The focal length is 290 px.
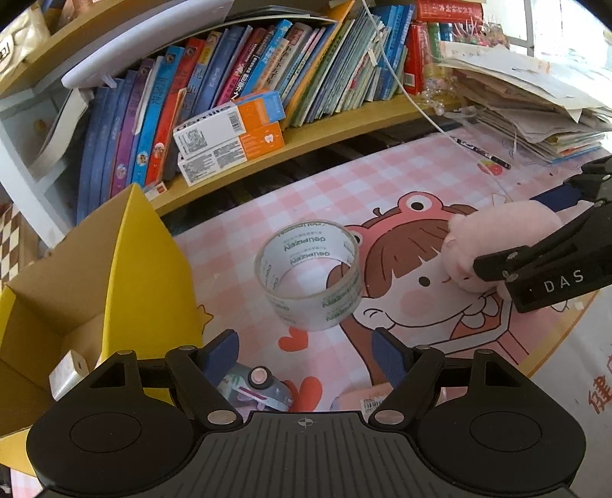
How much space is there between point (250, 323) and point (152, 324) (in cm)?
9.7

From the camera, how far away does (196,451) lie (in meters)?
0.05

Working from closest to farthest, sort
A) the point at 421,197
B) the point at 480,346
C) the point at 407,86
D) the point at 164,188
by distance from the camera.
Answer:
the point at 480,346 → the point at 421,197 → the point at 164,188 → the point at 407,86

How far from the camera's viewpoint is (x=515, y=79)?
0.22 m

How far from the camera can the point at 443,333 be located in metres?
0.19

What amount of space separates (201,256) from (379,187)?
225 mm

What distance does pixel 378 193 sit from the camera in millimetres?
320

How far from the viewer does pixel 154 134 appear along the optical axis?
0.34 meters

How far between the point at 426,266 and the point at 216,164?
0.28 meters

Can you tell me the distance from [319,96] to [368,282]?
31.2 centimetres

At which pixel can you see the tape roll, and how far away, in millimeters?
(309, 274), 262 millimeters

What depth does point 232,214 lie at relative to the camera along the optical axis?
0.35 meters

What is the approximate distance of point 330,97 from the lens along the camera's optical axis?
39.0 centimetres

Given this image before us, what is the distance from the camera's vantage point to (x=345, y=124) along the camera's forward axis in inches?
15.14

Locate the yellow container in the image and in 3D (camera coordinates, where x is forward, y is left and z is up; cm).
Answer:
(149,269), at (18.8, 11.7, -0.3)

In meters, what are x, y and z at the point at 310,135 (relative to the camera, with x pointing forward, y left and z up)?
(0.380, -0.005, 0.185)

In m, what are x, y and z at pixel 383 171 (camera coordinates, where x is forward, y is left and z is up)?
(0.348, -0.098, 0.120)

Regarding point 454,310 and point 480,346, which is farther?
point 454,310

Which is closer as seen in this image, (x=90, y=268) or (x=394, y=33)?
(x=90, y=268)
